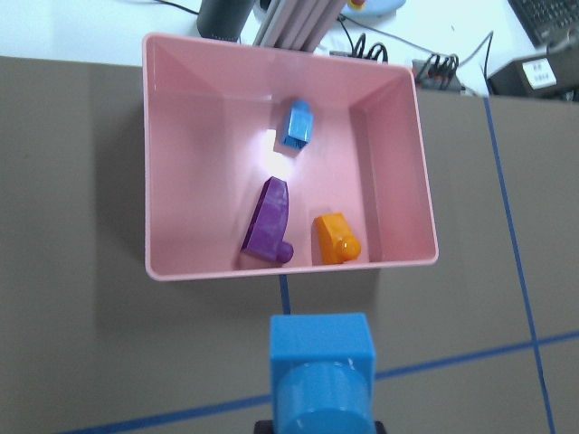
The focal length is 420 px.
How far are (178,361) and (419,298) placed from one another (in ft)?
1.083

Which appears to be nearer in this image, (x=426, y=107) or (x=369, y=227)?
(x=369, y=227)

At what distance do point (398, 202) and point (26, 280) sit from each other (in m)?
0.435

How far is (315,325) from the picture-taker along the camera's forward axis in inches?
6.16

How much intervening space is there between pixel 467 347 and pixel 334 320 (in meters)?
0.518

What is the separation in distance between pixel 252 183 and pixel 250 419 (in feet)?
0.912

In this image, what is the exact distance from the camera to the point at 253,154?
0.542 m

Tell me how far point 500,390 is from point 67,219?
612mm

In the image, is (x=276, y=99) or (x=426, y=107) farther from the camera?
(x=426, y=107)

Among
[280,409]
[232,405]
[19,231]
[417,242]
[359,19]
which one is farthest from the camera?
[359,19]

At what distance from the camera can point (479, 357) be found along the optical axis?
60.0cm

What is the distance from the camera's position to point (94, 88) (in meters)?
0.491

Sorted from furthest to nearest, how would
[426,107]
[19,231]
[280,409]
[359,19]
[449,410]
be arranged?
[359,19], [426,107], [449,410], [19,231], [280,409]

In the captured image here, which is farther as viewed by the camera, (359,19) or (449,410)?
(359,19)

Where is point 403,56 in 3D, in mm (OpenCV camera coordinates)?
(223, -319, 822)

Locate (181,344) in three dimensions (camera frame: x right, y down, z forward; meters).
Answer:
(-0.119, 0.137, 0.463)

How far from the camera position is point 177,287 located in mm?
475

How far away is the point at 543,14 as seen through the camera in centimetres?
98.0

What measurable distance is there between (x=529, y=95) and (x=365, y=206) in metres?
0.496

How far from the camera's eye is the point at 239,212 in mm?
519

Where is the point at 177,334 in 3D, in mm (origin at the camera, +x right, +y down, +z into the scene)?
(-124, 127, 464)

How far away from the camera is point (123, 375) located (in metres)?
0.436

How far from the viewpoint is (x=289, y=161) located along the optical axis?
21.96 inches
